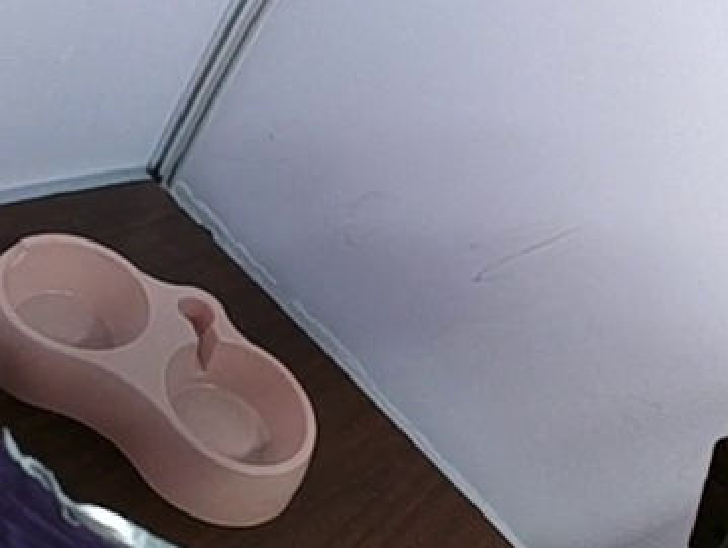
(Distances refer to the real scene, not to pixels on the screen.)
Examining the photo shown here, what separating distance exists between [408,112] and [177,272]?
0.933 ft

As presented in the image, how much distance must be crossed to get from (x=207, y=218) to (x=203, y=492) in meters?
0.424

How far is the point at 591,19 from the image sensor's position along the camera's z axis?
586mm

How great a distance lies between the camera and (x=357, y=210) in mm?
730

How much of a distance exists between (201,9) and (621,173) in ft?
1.501

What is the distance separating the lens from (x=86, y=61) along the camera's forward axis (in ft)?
2.002

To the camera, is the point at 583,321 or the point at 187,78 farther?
the point at 187,78

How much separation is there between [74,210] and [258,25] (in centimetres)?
29.2

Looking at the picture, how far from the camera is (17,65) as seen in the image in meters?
0.543

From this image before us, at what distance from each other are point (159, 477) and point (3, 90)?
1.236ft

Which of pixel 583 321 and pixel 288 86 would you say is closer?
pixel 583 321

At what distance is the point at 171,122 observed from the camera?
0.789 metres

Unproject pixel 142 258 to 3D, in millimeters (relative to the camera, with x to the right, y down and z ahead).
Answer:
(-220, -18, 658)

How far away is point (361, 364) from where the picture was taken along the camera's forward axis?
759 millimetres

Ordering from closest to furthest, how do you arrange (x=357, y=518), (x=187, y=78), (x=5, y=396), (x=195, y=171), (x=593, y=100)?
(x=5, y=396) → (x=357, y=518) → (x=593, y=100) → (x=187, y=78) → (x=195, y=171)

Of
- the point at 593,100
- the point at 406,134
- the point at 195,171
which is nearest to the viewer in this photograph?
the point at 593,100

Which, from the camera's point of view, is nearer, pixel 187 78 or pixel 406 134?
pixel 406 134

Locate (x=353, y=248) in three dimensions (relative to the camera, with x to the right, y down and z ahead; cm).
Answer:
(-1.1, -2.7, 73.9)

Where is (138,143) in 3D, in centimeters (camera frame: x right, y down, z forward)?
(-26.2, -16.0, 77.0)

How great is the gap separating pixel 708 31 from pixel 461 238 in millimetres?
317

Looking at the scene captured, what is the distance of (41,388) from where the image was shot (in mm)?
447

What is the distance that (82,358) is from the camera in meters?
0.448

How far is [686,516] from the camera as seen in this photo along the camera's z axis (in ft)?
2.036
